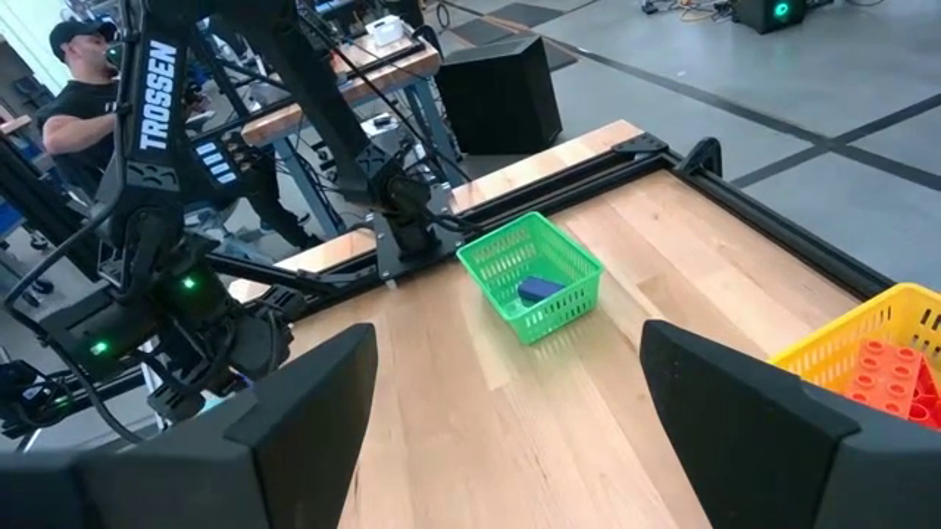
measured depth of the yellow tray near column 862, row 341	35.0 cm.
left-right and up-down from the gripper axis to the yellow tray near column 862, row 341	28.3 cm right / 12.5 cm down.
